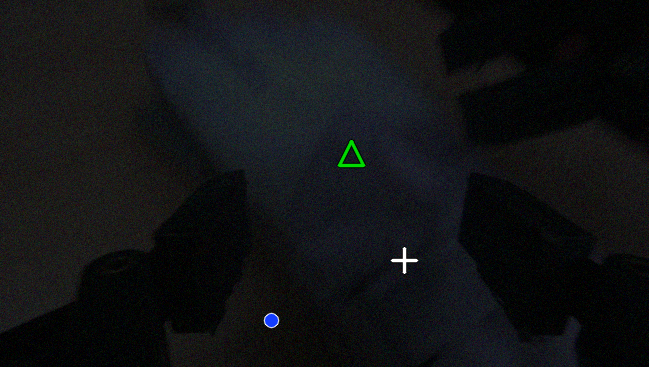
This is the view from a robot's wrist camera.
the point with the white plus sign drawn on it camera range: 4.0 inches
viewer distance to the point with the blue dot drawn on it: 6.1 inches
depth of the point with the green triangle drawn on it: 4.3 inches
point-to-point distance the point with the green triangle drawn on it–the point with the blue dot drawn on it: 3.7 inches
